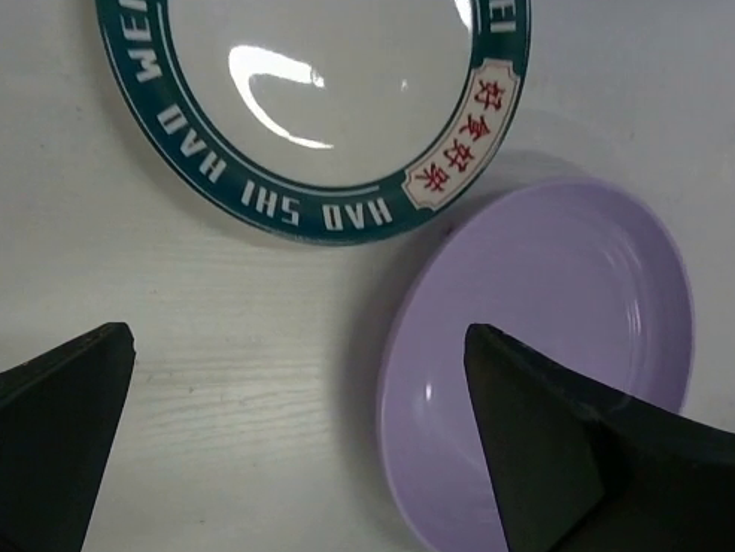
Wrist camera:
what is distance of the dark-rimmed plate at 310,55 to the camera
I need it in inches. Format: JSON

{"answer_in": 9.1}

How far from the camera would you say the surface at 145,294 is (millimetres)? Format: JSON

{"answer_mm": 218}

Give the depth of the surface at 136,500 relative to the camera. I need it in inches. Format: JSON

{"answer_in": 9.0}

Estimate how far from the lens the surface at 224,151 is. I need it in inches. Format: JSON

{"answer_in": 8.5}

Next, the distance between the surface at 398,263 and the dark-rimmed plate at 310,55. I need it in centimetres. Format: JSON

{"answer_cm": 9.7}

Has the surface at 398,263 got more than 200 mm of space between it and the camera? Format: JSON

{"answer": true}

